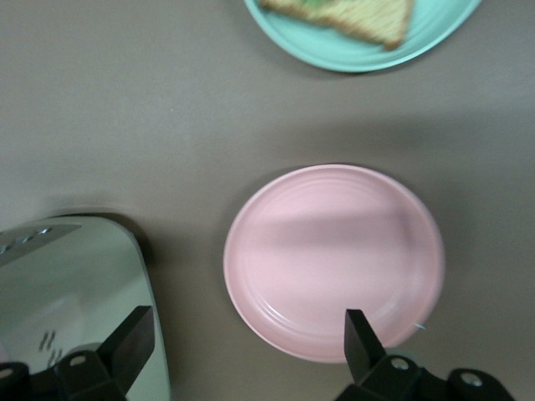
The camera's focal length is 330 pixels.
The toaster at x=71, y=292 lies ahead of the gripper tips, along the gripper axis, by 6 cm.
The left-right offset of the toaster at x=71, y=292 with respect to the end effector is 13 cm left.
